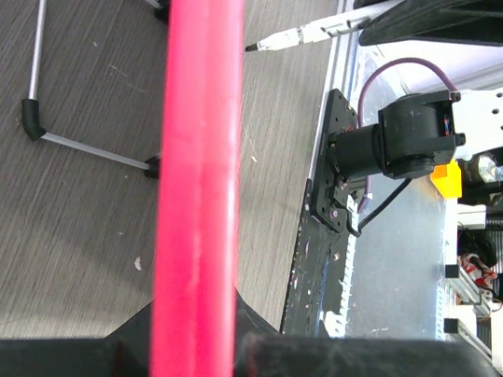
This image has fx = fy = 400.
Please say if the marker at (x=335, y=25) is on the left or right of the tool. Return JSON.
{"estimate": "right"}
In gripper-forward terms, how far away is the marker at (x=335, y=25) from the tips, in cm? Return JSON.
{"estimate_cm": 12.6}
